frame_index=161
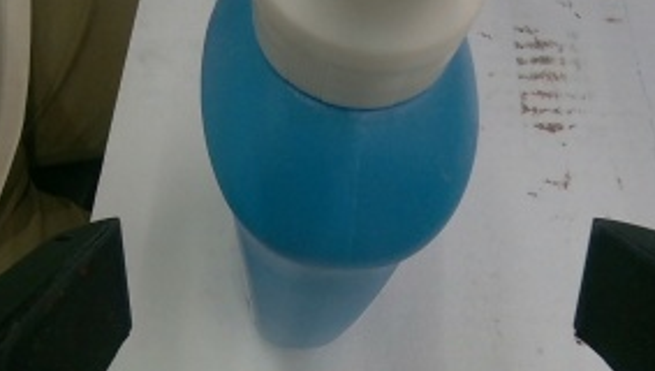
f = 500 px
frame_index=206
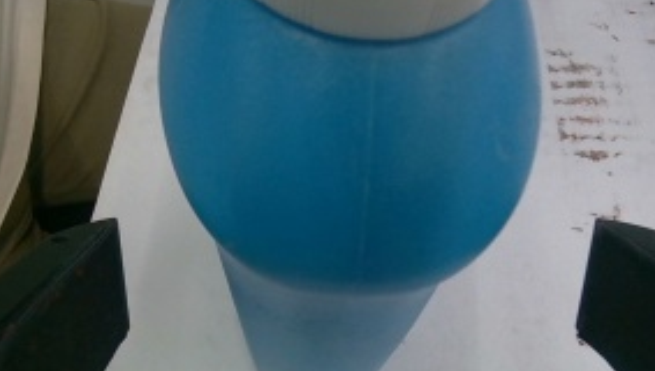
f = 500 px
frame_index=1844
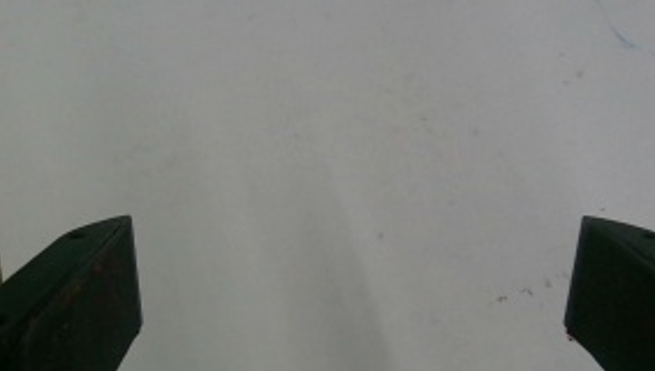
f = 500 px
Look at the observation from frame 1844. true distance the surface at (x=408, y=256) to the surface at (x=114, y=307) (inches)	6.0
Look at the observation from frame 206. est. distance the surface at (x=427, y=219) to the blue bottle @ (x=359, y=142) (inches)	0.5
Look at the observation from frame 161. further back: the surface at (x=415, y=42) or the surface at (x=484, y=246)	surface at (x=484, y=246)
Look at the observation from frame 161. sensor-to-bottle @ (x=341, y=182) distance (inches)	3.2
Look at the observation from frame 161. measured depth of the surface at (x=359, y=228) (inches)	3.3
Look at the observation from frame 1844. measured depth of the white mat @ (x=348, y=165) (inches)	9.0
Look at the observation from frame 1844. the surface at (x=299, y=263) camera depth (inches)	8.5
